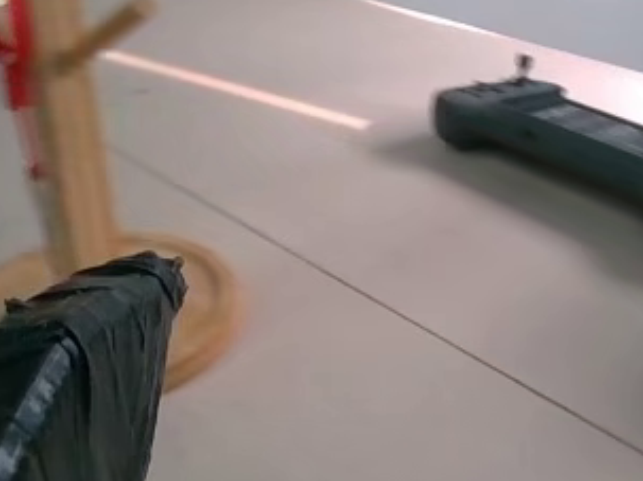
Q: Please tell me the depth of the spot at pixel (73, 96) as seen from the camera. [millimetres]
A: Close to 327 millimetres.
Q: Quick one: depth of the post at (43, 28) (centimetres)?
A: 31.2 centimetres or so.
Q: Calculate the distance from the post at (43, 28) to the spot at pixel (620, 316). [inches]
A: The distance is about 10.7 inches.
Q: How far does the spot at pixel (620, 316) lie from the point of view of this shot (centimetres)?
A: It's about 37.8 centimetres away.
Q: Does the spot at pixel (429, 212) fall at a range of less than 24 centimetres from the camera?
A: no
